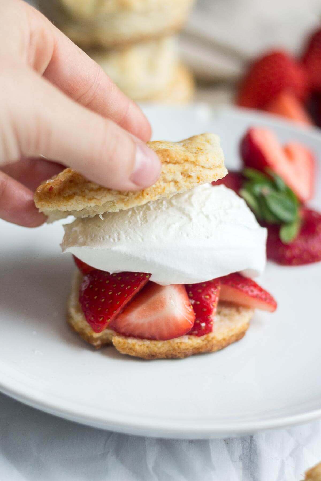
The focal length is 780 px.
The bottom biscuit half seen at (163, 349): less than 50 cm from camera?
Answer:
yes
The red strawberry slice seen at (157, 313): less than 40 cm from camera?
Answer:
yes
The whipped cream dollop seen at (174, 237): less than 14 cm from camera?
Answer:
no
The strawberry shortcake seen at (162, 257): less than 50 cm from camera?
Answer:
yes
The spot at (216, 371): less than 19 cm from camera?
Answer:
no
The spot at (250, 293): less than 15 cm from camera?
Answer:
no
